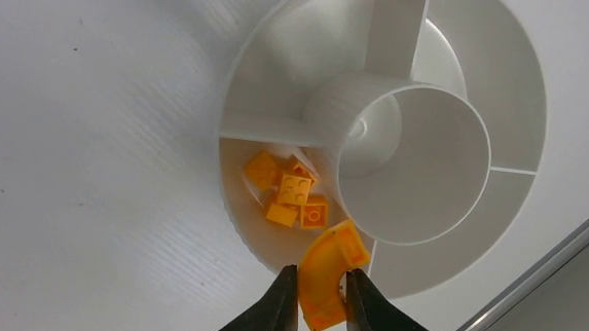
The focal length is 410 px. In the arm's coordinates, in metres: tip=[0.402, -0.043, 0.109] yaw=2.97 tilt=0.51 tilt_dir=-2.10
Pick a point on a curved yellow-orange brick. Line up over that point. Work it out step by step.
Curved yellow-orange brick: pixel (328, 276)
Where the gripper would land: (322, 277)
Error right in the picture ~ 0.002 m
Error up in the picture ~ 0.002 m
Picture right, in the arm's axes = (cos(yaw), sin(yaw)) = (cos(2.97), sin(2.97)) = (-0.985, 0.171)
Picture up, in the arm's axes = (-sin(yaw), cos(yaw)) = (-0.171, -0.985)
Move = error right * picture right + error up * picture up = 0.002 * (-0.985, 0.171) + 0.002 * (-0.171, -0.985) = (-0.002, -0.002) m
New position = tip + move = (0.402, -0.043) + (-0.002, -0.002) = (0.400, -0.045) m
Length of the move = sqrt((-0.002)**2 + (-0.002)**2) = 0.003 m
Already lined up (within 0.02 m)? 0.003 < 0.02, so yes
